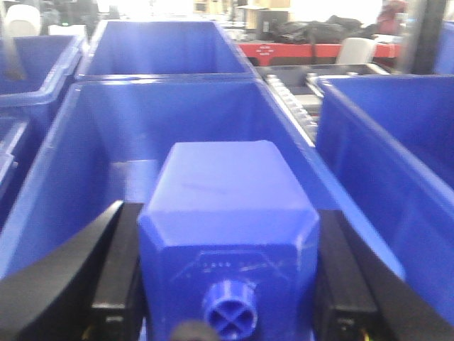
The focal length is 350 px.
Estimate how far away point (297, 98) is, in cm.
102.5
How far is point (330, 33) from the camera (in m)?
1.89
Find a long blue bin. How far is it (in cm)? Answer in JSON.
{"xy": [93, 142], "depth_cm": 63.3}
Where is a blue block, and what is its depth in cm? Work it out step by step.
Pixel: (230, 214)
Endpoints: (139, 240), (318, 240)
Size in the image = 318 - 139 = 179 px
Real size: about 4.2 cm
Distance from the camera = focal length * real size / size in the image = 350 * 4.2 / 179 = 8.2 cm
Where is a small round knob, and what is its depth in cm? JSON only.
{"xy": [228, 315], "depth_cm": 8.1}
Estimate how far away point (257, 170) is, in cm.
10.5
